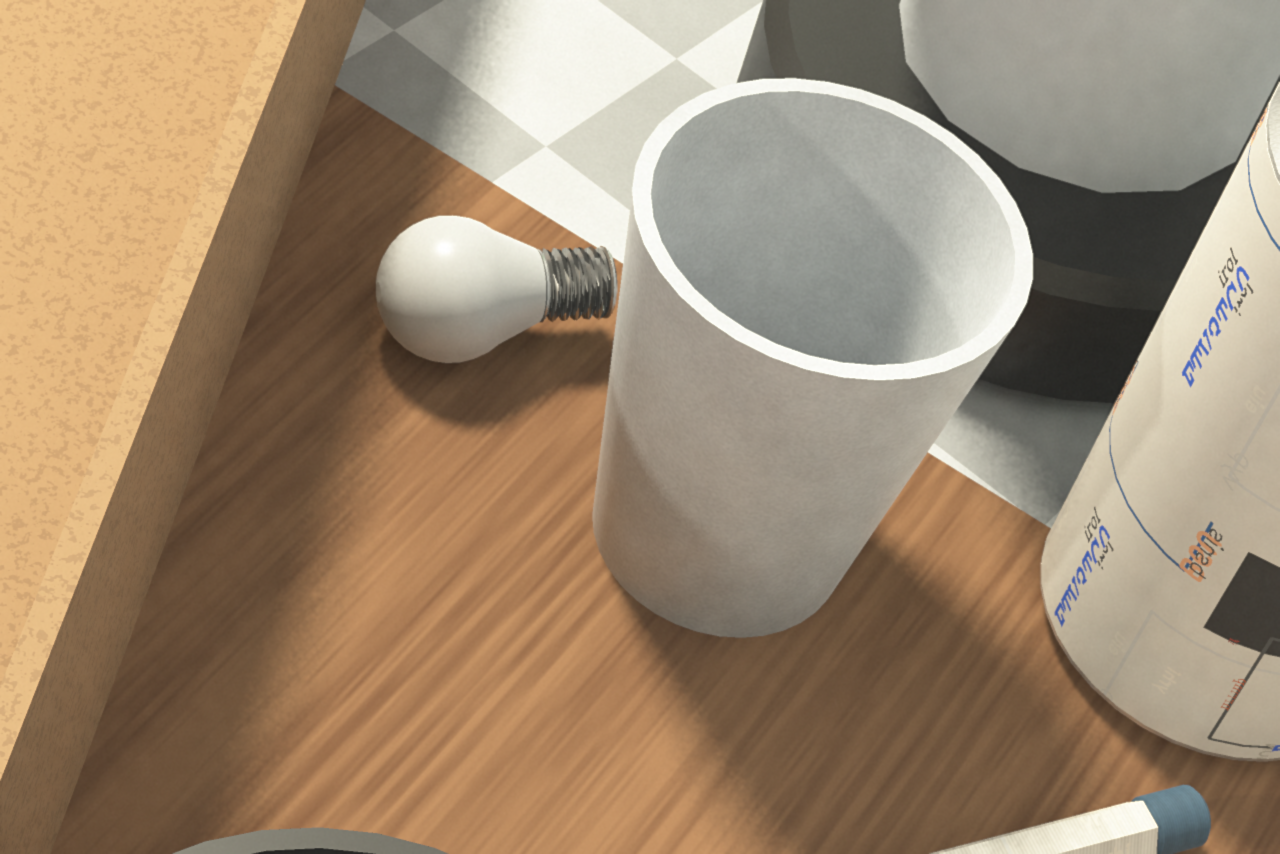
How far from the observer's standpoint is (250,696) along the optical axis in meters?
0.491

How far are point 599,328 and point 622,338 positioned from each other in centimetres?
7.6

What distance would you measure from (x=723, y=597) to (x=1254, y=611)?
0.295 ft

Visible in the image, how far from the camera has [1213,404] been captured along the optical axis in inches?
18.66

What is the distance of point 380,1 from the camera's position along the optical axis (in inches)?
23.96

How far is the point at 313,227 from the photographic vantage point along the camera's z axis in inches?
22.16

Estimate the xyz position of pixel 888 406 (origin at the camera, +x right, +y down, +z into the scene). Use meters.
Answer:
(0.039, -0.003, 0.461)

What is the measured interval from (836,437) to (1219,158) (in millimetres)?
143

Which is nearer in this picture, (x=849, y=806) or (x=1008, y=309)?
(x=1008, y=309)

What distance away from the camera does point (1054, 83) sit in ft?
1.797

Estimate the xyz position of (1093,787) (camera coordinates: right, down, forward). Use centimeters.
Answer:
(8.0, 6.3, 51.6)

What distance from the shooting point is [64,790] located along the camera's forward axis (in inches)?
18.07

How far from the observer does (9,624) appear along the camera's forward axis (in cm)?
48.6

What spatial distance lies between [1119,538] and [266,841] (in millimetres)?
194

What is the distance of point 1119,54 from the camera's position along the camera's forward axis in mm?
540

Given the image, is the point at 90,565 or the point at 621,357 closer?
the point at 90,565
